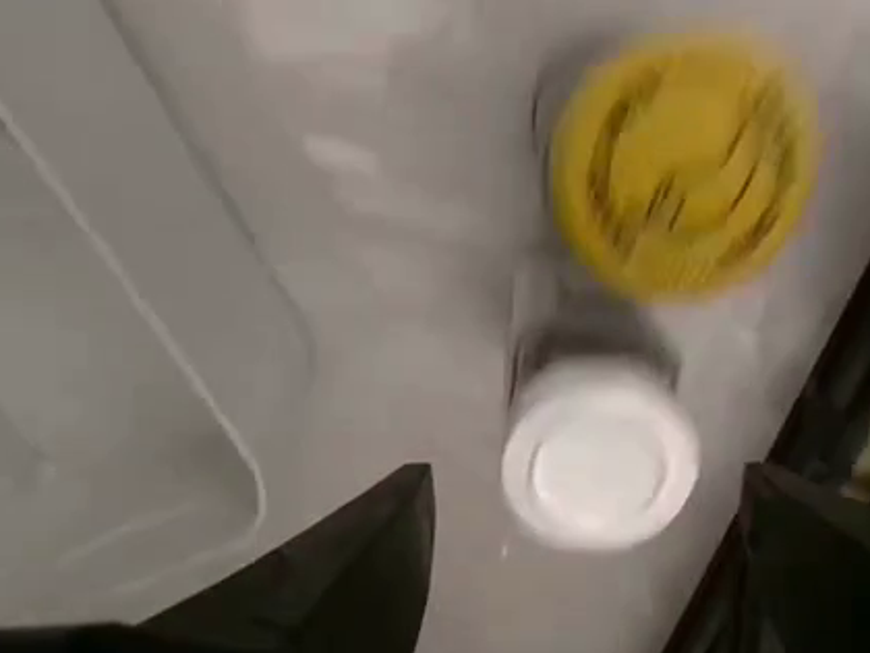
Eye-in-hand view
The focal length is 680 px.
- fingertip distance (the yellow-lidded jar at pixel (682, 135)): 0.065 meters
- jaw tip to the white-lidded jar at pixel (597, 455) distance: 0.040 meters
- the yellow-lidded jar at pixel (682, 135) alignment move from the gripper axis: right: 0.016 meters, then up: 0.054 meters
